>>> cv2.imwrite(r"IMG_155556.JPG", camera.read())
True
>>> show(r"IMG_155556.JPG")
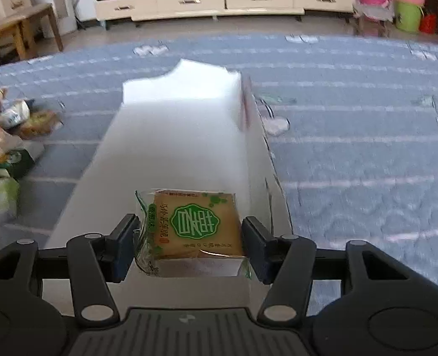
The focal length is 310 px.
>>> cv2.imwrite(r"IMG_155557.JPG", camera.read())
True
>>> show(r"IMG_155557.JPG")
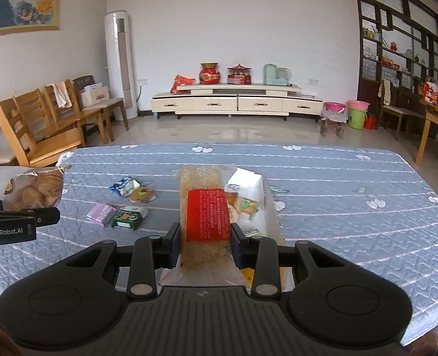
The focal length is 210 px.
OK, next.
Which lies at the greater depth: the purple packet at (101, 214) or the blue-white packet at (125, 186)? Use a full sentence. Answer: Seen from the camera, of the purple packet at (101, 214) and the blue-white packet at (125, 186) the further one is the blue-white packet.
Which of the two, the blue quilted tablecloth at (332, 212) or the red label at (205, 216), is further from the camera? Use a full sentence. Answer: Ranking the blue quilted tablecloth at (332, 212) and the red label at (205, 216) by depth, the farther comes out as the blue quilted tablecloth.
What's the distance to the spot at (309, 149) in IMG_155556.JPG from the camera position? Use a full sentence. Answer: The distance between the camera and the spot at (309, 149) in IMG_155556.JPG comes out to 0.311 m.
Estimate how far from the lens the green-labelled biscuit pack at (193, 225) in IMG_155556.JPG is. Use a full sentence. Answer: The camera depth at the green-labelled biscuit pack at (193, 225) in IMG_155556.JPG is 0.124 m.
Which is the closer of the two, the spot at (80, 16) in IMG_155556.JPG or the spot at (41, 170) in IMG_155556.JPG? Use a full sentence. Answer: Comparing how far the spot at (80, 16) in IMG_155556.JPG and the spot at (41, 170) in IMG_155556.JPG are from the camera, the nearer is the spot at (41, 170) in IMG_155556.JPG.
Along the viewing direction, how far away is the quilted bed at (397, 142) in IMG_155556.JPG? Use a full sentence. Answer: The distance between the camera and the quilted bed at (397, 142) in IMG_155556.JPG comes out to 0.309 m.
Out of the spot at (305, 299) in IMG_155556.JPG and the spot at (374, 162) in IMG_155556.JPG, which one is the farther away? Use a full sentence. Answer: Checking the spot at (305, 299) in IMG_155556.JPG against the spot at (374, 162) in IMG_155556.JPG, the farther from the camera turns out to be the spot at (374, 162) in IMG_155556.JPG.
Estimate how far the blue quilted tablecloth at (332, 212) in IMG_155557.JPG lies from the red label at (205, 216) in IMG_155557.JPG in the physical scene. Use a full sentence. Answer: The Euclidean distance from the red label at (205, 216) in IMG_155557.JPG to the blue quilted tablecloth at (332, 212) in IMG_155557.JPG measures 0.366 m.
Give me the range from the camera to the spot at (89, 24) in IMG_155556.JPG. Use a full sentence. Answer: The spot at (89, 24) in IMG_155556.JPG lies at roughly 2.599 m from the camera.
